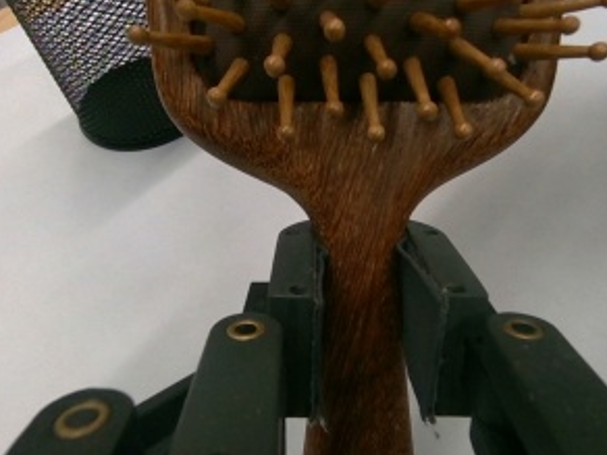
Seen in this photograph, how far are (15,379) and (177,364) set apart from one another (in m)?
0.065

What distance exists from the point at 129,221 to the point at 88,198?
3.2 cm

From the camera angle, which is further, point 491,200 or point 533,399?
point 491,200

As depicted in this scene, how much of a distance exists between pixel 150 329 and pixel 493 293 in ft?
0.460

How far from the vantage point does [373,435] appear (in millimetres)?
83

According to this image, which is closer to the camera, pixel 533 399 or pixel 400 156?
pixel 533 399

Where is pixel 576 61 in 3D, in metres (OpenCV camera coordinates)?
(0.161, -0.098, 0.262)

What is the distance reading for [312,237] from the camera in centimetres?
9.3

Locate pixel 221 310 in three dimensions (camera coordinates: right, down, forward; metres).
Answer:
(-0.034, 0.034, 0.188)

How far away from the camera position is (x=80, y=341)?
0.186m

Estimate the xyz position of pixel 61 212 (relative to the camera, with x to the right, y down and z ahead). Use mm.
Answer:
(-123, -7, 231)

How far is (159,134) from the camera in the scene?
0.824ft

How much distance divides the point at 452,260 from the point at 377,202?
18mm

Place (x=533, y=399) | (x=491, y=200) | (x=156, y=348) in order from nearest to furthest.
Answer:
1. (x=533, y=399)
2. (x=156, y=348)
3. (x=491, y=200)

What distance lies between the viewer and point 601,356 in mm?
160

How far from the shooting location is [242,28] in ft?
0.274

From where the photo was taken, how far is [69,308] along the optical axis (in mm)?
196

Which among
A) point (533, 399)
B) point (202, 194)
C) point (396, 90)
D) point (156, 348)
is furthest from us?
point (202, 194)

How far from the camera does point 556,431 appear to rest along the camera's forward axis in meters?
0.049

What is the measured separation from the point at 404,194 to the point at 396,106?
17 mm

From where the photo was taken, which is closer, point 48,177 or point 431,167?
point 431,167

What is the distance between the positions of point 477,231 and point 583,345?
0.061 m

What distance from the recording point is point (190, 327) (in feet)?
0.606
